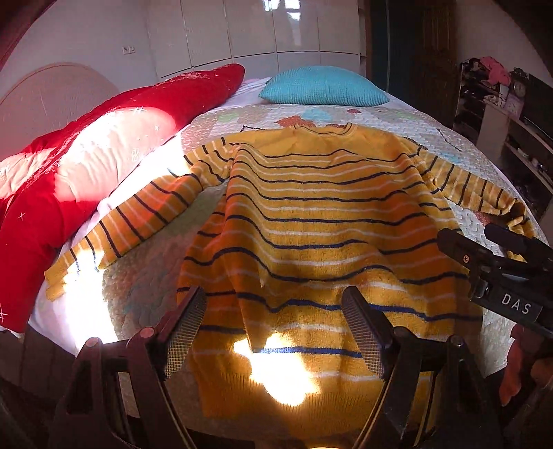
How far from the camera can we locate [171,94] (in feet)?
1.64

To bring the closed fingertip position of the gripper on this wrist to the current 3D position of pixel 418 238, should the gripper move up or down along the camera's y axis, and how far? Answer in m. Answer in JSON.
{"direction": "up", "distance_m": 0.027}

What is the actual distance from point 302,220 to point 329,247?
0.05 metres

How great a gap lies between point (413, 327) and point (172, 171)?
0.43 m

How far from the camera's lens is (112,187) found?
14.61 inches

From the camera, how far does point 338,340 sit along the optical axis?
0.15 meters

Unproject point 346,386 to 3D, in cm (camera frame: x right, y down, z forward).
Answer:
(5.5, 11.9, 12.4)

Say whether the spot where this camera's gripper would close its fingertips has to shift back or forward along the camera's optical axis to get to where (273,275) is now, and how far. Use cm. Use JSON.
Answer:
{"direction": "forward", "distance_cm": 6.7}

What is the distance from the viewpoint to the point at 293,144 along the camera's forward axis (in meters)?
0.38

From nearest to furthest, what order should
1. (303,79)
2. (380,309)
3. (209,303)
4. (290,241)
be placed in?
(380,309) → (209,303) → (290,241) → (303,79)

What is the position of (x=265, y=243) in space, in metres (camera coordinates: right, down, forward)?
(-0.009, 0.013, 0.222)

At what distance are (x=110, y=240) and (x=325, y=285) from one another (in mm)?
308

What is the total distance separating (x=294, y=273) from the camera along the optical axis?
20.4 centimetres

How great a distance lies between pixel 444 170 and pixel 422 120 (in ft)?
1.10

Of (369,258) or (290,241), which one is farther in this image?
(290,241)

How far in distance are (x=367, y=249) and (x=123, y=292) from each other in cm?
27.3

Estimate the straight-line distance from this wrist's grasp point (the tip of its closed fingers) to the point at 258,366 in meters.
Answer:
0.07

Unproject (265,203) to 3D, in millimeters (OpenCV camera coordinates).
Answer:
(-12, -36, 276)

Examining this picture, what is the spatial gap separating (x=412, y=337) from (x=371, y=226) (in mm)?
181

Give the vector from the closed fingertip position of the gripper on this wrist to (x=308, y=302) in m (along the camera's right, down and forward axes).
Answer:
(0.028, 0.024, 0.038)

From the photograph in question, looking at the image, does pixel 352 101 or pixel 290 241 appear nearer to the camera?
pixel 290 241

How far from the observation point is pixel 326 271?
0.663ft

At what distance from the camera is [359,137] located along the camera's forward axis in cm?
39.3

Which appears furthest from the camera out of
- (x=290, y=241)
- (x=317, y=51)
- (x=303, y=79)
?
(x=317, y=51)

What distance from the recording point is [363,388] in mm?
120

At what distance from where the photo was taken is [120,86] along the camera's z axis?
3.616ft

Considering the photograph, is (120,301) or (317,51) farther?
(317,51)
